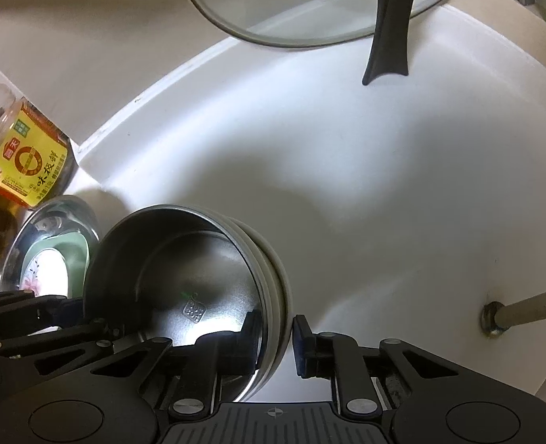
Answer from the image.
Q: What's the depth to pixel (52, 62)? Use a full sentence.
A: The distance from the camera to pixel (52, 62) is 0.178 m.
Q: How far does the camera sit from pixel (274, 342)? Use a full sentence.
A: From where the picture was taken, pixel (274, 342) is about 0.125 m away.
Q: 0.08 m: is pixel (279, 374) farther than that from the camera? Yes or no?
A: yes
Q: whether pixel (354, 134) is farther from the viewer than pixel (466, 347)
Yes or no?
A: yes
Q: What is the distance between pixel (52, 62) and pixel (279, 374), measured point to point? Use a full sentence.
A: The 3D distance between pixel (52, 62) and pixel (279, 374) comes to 0.328 m.
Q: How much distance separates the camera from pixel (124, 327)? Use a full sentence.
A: By my estimate, pixel (124, 327) is 0.151 m from the camera.
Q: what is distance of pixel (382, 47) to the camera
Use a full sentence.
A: The z-distance from the camera to pixel (382, 47) is 0.247 m.
